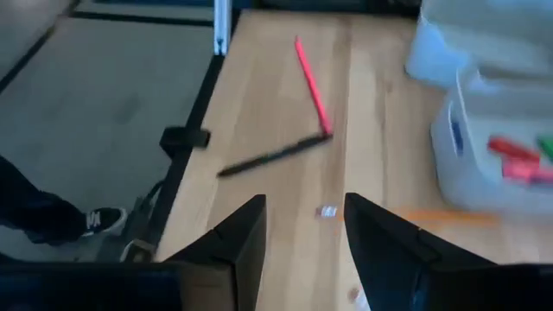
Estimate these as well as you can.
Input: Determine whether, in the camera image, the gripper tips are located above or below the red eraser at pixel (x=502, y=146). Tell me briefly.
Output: In the camera image, the gripper tips are below the red eraser at pixel (x=502, y=146).
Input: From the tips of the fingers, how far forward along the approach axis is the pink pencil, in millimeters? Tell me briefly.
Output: Roughly 247 mm.
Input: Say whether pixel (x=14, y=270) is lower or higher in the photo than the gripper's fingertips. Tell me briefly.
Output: In the photo, pixel (x=14, y=270) appears lower than the gripper's fingertips.
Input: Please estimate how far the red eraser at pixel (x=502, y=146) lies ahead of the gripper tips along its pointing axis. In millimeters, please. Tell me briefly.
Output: About 204 mm along the axis.
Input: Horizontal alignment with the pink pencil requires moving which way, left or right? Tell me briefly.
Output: That's right.
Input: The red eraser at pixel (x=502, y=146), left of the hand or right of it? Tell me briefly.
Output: Looks like right.
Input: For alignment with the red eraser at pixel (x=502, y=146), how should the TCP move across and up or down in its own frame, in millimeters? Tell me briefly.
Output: You'd move 245 mm to the right and 43 mm down.
